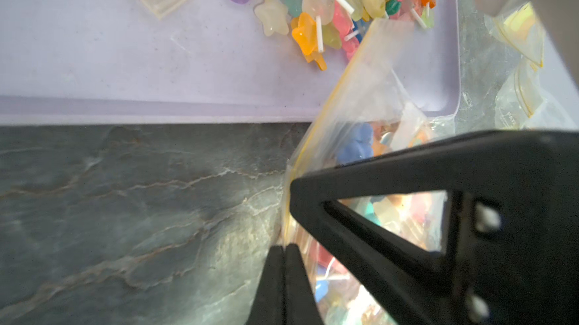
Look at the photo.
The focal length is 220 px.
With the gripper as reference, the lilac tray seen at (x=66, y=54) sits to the left.
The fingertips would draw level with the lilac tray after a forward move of 2.1 cm.
